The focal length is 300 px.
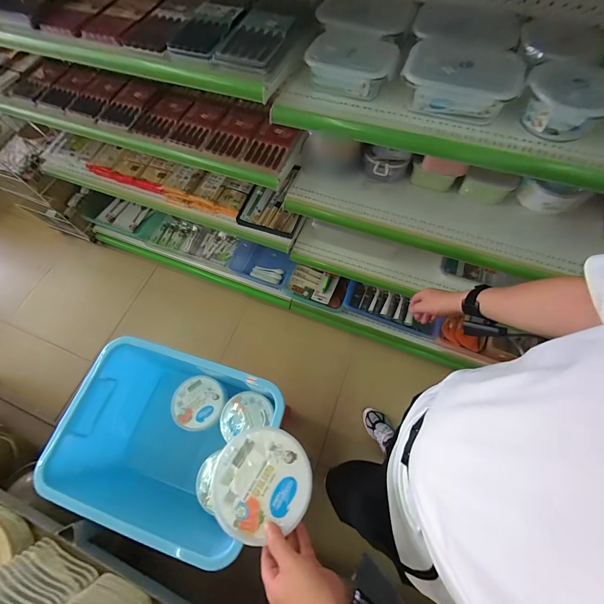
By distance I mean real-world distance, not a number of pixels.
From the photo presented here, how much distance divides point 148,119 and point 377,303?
105.2 centimetres

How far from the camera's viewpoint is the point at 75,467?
722 mm

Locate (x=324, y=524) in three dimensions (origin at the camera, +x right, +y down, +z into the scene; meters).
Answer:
(0.077, 0.745, 1.024)

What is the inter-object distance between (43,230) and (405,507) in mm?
2210

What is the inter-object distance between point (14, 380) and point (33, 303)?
0.402 m

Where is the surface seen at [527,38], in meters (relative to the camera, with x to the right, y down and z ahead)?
(0.450, -0.528, 0.578)

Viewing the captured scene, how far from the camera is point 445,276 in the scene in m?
1.015

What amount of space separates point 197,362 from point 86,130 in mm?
783

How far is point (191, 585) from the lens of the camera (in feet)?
2.344

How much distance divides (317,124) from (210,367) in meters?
0.592

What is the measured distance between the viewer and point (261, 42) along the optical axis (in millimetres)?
561

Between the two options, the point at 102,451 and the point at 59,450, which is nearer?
the point at 59,450

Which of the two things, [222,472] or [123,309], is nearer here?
[222,472]

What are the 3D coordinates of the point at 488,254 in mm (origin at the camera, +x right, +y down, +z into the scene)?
(484, -125, 768)

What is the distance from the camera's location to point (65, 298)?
1.612m

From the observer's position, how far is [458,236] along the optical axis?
2.572ft

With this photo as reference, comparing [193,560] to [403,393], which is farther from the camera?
[403,393]

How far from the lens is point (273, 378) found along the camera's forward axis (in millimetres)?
1642

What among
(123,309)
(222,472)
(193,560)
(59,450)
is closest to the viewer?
(222,472)

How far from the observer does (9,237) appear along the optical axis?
1.743 meters

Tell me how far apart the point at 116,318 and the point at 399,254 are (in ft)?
4.842

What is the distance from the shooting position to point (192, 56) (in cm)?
56.8

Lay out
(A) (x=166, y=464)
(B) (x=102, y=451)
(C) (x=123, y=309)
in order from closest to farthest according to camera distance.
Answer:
(B) (x=102, y=451), (A) (x=166, y=464), (C) (x=123, y=309)
